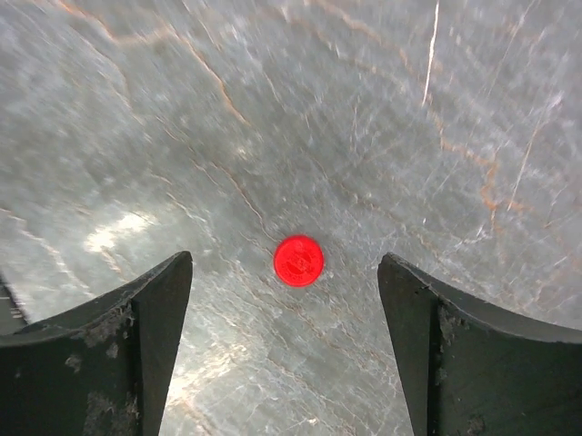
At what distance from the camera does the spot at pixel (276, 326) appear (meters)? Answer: ~0.228 m
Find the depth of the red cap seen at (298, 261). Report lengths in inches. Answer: ~8.6 in
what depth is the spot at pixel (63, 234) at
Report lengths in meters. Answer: ~0.225 m
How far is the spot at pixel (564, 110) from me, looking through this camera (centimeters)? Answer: ~23.5 cm
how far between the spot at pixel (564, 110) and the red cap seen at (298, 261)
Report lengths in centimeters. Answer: ~20.4 cm
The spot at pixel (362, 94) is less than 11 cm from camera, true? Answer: no
